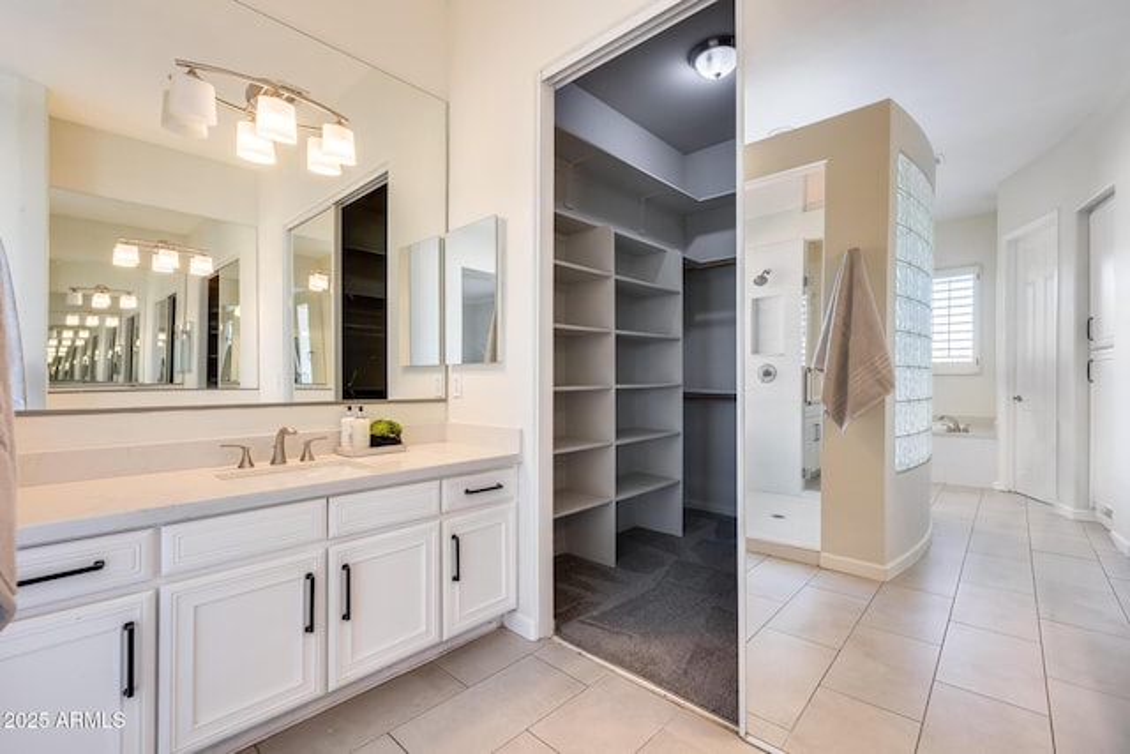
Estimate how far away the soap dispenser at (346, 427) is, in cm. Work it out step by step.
Edges: (348, 405), (344, 449)
Real span: about 18.4 cm
Span in the image = sqrt((348 - 344)^2 + (449 - 405)^2) = 44 px
Focal length: about 490 px
Depth = focal length * real span / span in the image = 490 * 18.4 / 44 = 204.9 cm
